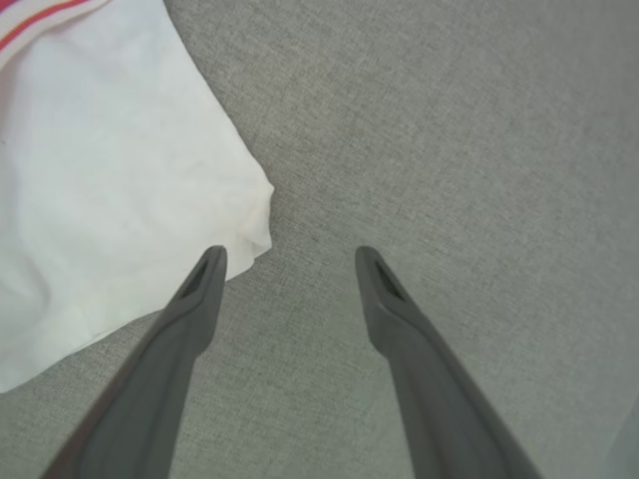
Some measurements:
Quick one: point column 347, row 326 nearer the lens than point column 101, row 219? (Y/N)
N.
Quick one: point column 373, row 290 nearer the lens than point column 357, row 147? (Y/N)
Y.
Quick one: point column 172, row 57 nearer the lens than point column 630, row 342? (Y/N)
Y.
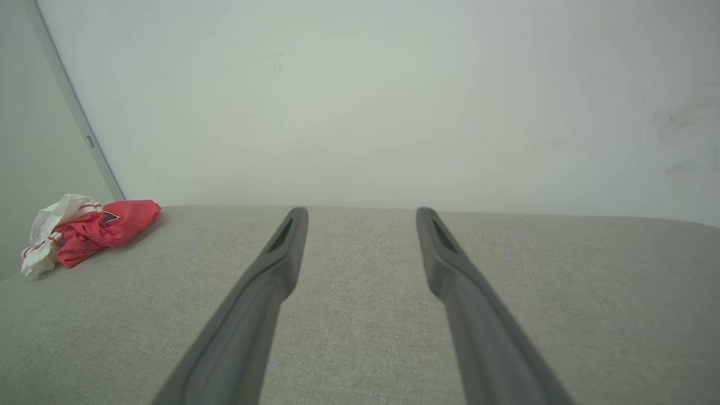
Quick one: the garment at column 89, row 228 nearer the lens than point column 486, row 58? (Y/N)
Y.
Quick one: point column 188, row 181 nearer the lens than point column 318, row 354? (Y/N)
N.
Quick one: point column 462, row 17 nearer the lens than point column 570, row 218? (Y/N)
N.
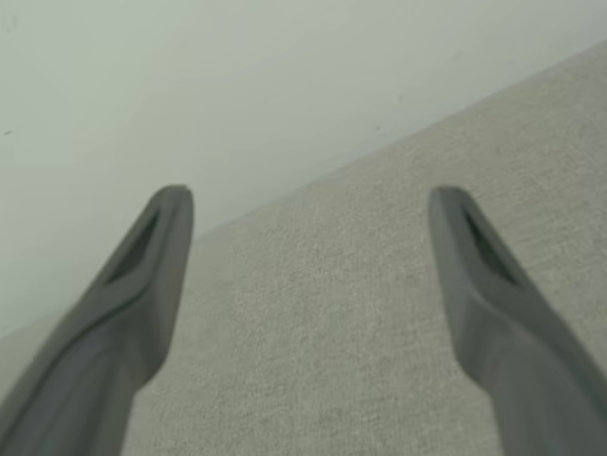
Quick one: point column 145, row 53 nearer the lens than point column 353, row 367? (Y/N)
N.
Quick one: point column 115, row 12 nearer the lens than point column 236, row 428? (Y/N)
N.
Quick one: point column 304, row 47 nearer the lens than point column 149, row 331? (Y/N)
N.
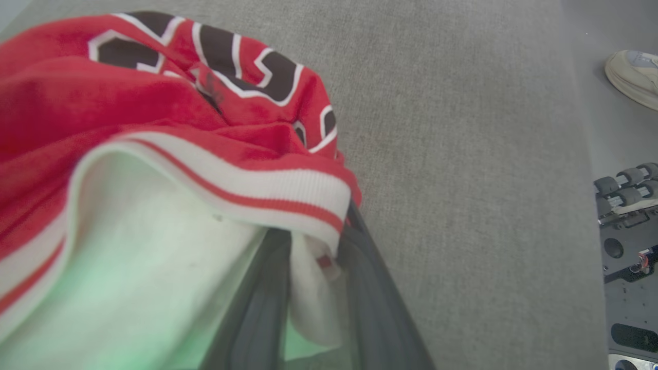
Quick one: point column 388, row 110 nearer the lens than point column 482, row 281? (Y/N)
N.
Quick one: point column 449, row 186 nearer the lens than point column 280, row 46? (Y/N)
Y.
